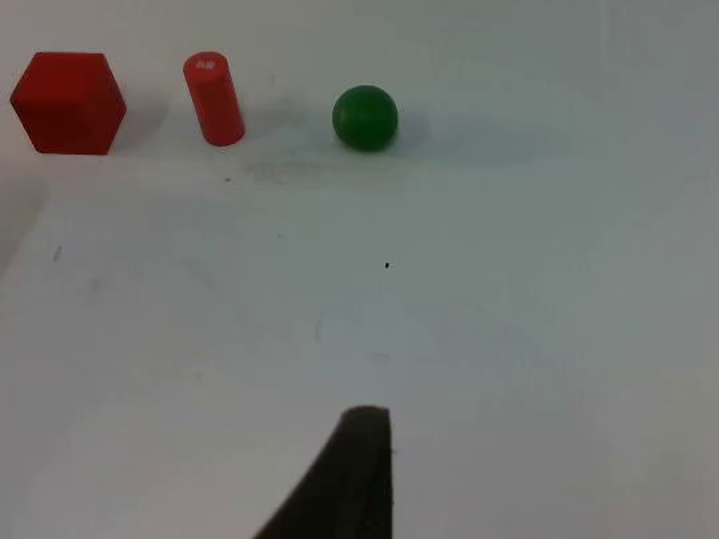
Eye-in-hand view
From one end to the other, the red cylinder is roughly 2.5in.
The red cylinder has a width of 1.1in.
From the image, the width of the green ball is estimated at 1.7in.
